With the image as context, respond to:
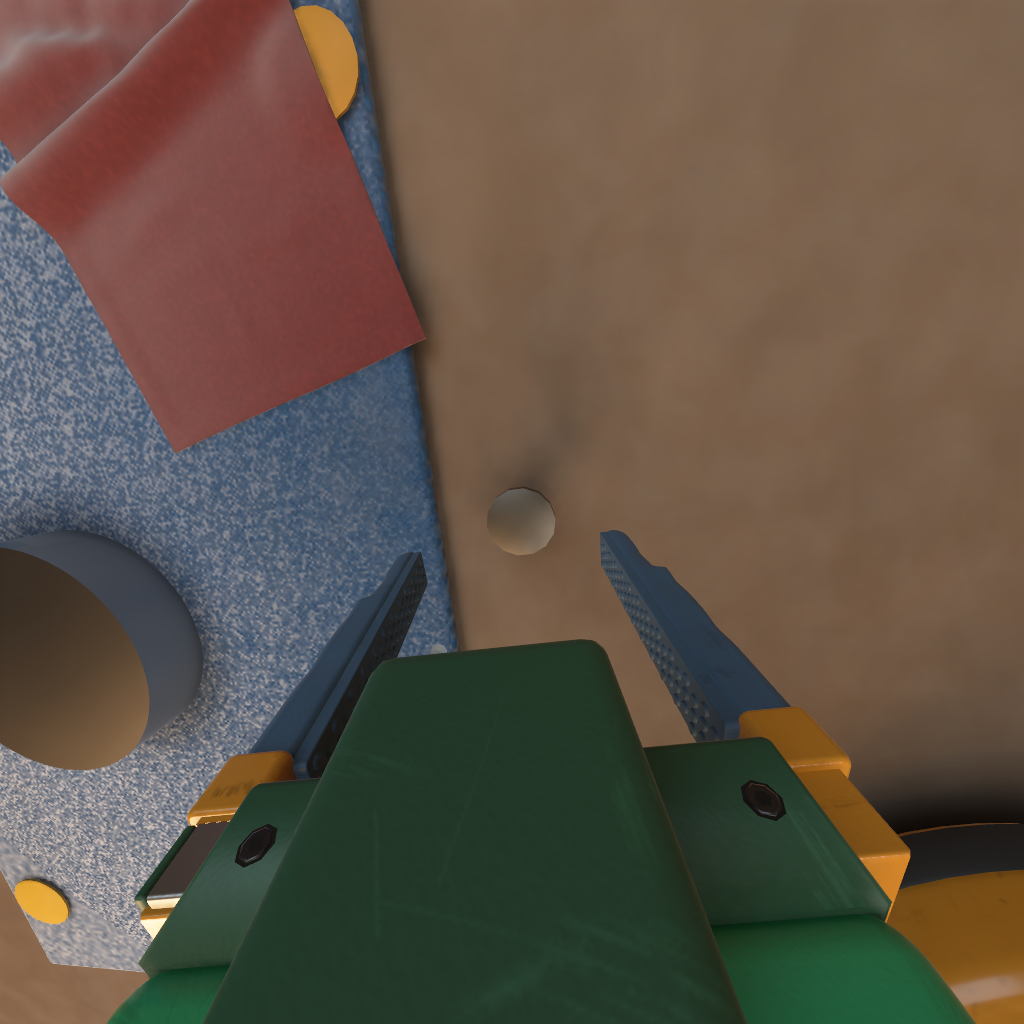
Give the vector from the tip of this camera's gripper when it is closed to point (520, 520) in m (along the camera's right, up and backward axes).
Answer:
(0.005, 0.016, -0.058)

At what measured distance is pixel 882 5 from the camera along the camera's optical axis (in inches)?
7.62

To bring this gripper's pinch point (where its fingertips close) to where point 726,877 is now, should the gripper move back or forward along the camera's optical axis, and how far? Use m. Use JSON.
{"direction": "back", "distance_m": 0.127}

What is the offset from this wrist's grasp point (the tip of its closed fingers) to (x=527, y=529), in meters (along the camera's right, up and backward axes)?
(0.010, 0.010, -0.060)

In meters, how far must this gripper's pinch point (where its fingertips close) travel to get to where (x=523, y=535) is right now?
0.062

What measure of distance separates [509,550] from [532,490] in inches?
1.64

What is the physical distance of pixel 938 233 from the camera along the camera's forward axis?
0.213m

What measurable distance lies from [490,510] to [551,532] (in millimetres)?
41

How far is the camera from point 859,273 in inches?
8.71

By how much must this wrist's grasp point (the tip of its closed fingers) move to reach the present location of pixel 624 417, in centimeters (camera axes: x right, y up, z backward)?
(7.9, 8.7, -8.7)

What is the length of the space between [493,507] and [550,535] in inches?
1.58

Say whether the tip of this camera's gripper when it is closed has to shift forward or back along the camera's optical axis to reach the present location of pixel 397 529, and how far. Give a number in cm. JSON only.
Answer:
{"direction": "forward", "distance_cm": 10.9}

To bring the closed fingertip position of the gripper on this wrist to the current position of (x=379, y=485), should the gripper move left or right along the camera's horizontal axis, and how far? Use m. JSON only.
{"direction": "left", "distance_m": 0.099}

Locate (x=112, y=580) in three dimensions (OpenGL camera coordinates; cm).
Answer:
(-30.7, -5.3, -27.9)

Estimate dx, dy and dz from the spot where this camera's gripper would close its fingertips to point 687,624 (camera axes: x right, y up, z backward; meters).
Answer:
(0.046, -0.009, 0.071)

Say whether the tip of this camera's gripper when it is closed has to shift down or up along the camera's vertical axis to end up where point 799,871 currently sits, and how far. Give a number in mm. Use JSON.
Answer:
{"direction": "down", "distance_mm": 18}

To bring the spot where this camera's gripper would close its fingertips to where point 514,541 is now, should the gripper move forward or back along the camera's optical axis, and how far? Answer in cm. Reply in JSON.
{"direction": "forward", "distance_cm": 6.4}

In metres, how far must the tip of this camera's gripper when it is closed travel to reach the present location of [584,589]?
0.138

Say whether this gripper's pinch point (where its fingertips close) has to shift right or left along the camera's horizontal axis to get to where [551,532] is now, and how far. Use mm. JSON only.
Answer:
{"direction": "right", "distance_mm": 25}

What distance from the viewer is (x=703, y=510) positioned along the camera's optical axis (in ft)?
0.863
